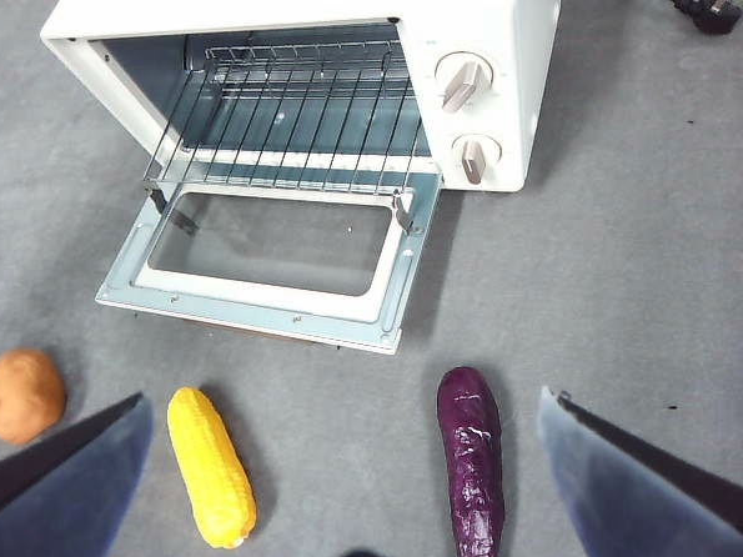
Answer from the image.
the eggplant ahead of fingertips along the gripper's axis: 18.4 cm
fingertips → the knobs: 27.6 cm
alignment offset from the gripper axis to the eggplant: Right: 7.9 cm; down: 16.7 cm
